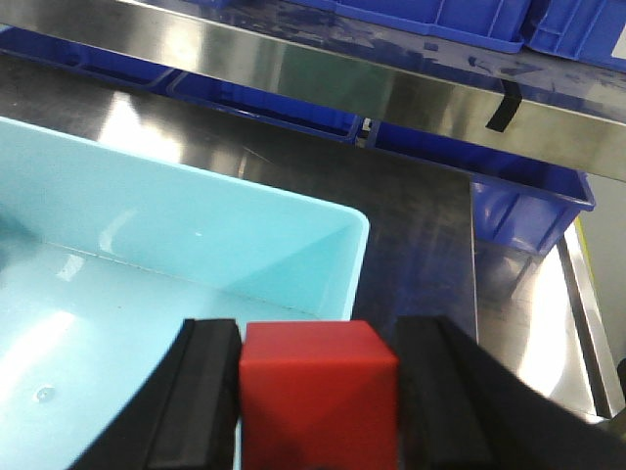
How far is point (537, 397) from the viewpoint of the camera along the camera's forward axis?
8.1 cm

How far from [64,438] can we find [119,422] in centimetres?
23.9

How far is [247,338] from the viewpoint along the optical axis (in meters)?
0.110

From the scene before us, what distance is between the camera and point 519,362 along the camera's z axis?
0.864 m

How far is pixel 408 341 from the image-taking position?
0.321 feet

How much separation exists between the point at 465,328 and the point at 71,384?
27.3 centimetres

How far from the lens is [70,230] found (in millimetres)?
355

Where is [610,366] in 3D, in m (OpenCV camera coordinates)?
(0.512, 0.254, 0.844)

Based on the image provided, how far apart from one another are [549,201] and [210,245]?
2.776 feet

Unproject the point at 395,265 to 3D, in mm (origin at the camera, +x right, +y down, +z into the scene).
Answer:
(69, 39, 412)

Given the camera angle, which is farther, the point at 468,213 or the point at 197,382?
the point at 468,213

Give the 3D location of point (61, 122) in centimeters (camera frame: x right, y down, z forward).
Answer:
(-25.4, -9.7, 48.9)

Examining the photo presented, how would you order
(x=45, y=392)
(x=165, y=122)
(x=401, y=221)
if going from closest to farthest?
1. (x=45, y=392)
2. (x=401, y=221)
3. (x=165, y=122)

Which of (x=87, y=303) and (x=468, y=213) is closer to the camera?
(x=87, y=303)

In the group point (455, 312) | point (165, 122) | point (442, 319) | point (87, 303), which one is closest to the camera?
point (442, 319)

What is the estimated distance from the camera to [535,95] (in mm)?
466

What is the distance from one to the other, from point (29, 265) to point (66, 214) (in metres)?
0.045

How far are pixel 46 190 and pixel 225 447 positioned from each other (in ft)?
1.028

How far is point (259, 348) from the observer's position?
0.103 metres

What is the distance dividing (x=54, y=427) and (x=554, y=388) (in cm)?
80.5

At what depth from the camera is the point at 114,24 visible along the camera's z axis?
0.497m

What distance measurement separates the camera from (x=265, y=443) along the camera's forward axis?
10.0cm

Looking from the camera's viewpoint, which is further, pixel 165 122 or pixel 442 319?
pixel 165 122
